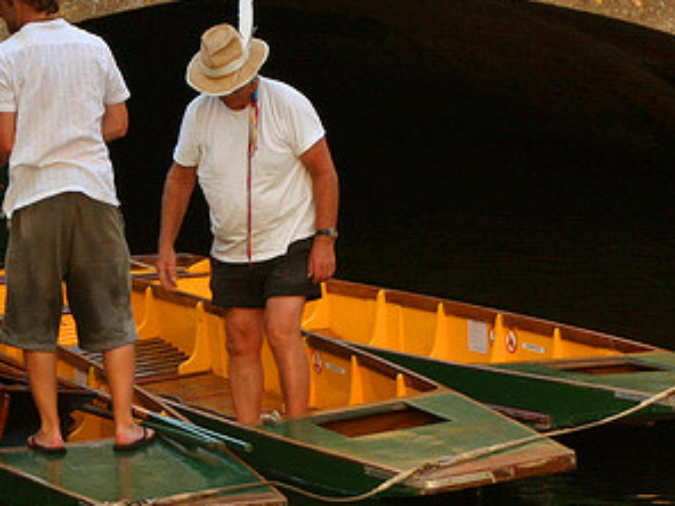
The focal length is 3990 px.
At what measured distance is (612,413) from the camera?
13115mm

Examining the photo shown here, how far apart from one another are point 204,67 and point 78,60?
1.28 meters

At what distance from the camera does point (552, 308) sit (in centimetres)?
2065

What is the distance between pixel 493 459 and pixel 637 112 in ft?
61.2

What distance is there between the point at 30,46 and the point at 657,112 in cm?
1876

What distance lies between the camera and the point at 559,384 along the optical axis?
13.5 meters

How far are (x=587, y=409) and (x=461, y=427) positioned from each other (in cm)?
104

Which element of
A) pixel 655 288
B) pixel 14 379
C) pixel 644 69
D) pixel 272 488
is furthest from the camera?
pixel 644 69

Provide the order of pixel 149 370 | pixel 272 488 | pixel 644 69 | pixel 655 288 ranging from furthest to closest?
pixel 644 69, pixel 655 288, pixel 149 370, pixel 272 488

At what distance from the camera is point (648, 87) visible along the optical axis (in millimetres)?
28192

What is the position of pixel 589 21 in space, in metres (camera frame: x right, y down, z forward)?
(1.48, -1.36, 23.50)

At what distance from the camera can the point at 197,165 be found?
501 inches

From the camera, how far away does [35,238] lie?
36.9 ft

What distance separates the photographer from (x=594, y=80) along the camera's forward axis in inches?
1150

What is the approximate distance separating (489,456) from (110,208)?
138cm

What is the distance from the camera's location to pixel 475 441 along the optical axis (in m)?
12.0

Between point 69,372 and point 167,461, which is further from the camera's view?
point 69,372

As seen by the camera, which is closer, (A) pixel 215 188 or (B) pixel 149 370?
(A) pixel 215 188

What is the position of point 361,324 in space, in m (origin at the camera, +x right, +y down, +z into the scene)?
(0.10, 0.30, 16.81)

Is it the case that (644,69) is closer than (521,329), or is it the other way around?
(521,329)

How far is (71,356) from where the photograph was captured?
46.6ft

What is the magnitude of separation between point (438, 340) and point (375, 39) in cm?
1547

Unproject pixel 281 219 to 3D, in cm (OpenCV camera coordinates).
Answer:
(-17, -10, 1241)
